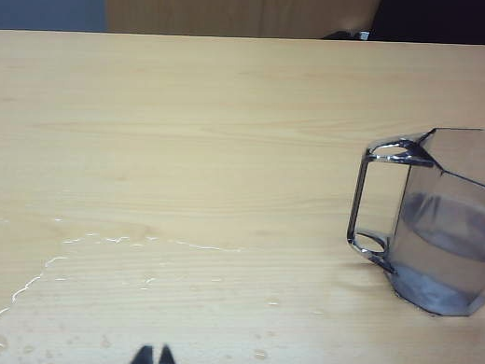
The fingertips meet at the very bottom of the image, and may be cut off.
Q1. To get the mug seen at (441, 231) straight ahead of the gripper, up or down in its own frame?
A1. Down

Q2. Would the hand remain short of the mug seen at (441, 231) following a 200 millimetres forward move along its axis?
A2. No

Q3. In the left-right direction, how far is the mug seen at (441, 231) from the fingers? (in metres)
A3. 0.15 metres to the right

